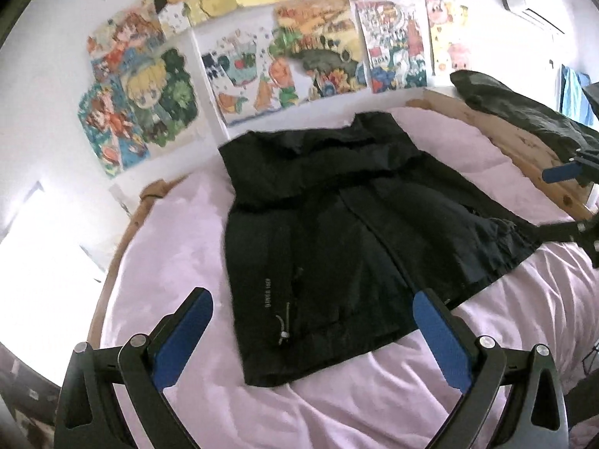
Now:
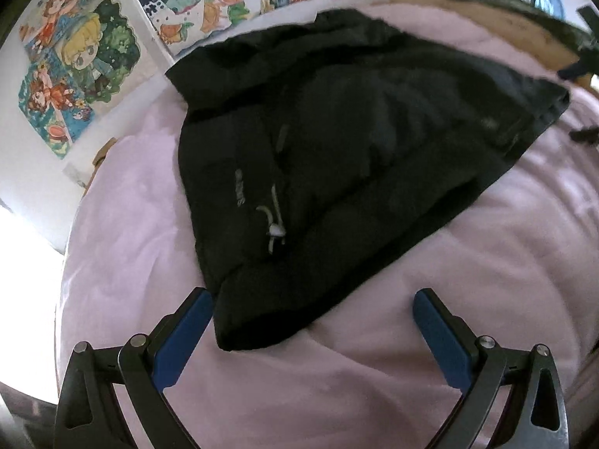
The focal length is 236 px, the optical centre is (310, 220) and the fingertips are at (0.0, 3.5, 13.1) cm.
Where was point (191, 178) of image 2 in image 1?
[234, 270]
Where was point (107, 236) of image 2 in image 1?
[164, 292]
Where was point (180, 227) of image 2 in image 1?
[223, 303]
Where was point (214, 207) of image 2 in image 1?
[249, 301]
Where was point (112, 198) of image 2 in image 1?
[171, 264]
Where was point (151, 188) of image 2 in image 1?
[202, 264]
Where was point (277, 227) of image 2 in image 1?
[285, 333]
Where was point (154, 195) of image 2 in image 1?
[204, 269]
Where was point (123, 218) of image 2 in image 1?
[179, 283]
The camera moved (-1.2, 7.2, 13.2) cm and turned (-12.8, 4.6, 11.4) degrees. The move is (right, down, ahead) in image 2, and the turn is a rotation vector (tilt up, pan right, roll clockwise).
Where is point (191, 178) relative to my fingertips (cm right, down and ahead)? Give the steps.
Same point in image 1: (234, 270)
Lens distortion: too large to triangulate
Depth by eye ≈ 23.6 cm
Right of the camera ≈ -13.2 cm
Down from the camera ≈ -4.7 cm
From the fingertips = (right, down, depth) − fingertips = (-13.2, -4.7, 23.6) − (0.0, 3.5, 13.1) = (-13.2, -8.2, 10.5) cm
Is that point where the fingertips would close? no
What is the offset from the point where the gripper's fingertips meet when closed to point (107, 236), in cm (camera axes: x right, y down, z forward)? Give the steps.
Same point in image 1: (164, 292)
Lens distortion: too large to triangulate
Depth by eye ≈ 17.7 cm
Right of the camera ≈ -20.9 cm
Down from the camera ≈ 1.6 cm
From the fingertips = (right, down, depth) − fingertips = (-20.9, 1.6, 17.7) − (0.0, 3.5, 13.1) = (-20.9, -1.9, 4.6) cm
Is that point where the fingertips would close? no
